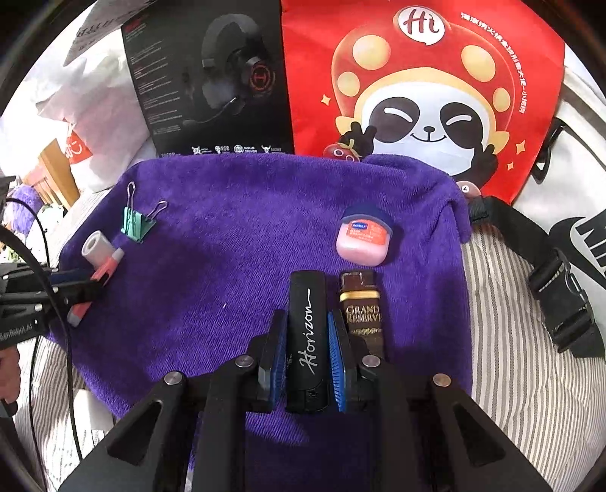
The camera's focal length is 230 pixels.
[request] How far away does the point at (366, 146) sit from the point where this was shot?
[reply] 169 millimeters.
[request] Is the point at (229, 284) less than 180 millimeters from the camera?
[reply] Yes.
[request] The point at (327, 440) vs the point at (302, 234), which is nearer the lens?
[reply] The point at (327, 440).
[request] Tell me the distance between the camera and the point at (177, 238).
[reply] 174 millimeters.
